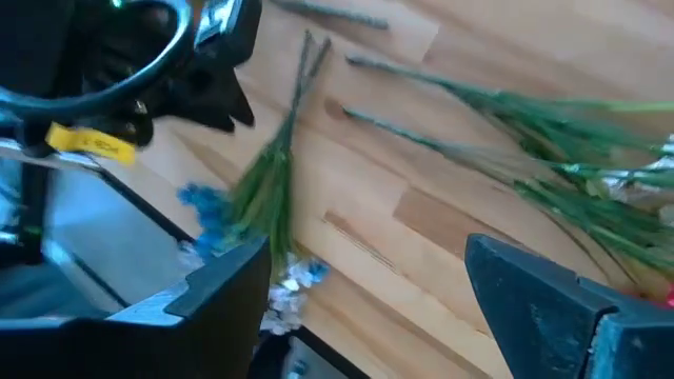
Q1. Camera distance of pixel (248, 85)?
a: 62.4 cm
b: 39.0 cm
c: 159.5 cm
d: 99.8 cm
A1. b

Q2. Say whether pixel (26, 187) sits closer to the lens than pixel (423, 206) does.
a: Yes
b: No
A2. b

Q3. What is the distance between the camera and pixel (253, 100)?
a: 63.6 cm
b: 39.1 cm
A3. b

Q4. Is distance camera to pixel (185, 37) smaller than 40 cm?
a: Yes
b: No
A4. a

Q5. Where along the depth axis is pixel (352, 18), counting from the camera?
a: 58.8 cm
b: 32.5 cm
A5. b

Q6. Is pixel (434, 179) out past 20 cm from the camera?
a: Yes
b: No
A6. a

Q7. Estimate the true distance between pixel (423, 206) and pixel (26, 187).
a: 34.8 cm
b: 69.3 cm
A7. b

